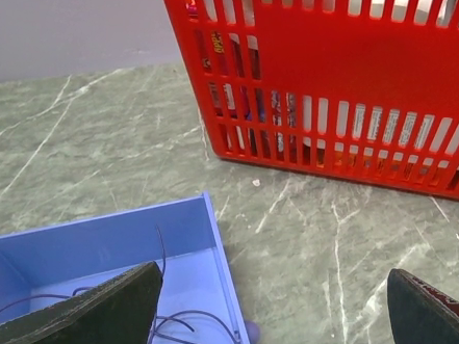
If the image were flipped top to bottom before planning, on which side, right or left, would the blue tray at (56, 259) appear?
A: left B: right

A

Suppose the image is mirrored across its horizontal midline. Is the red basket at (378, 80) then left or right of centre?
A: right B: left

A

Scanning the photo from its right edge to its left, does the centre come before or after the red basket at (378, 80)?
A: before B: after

B

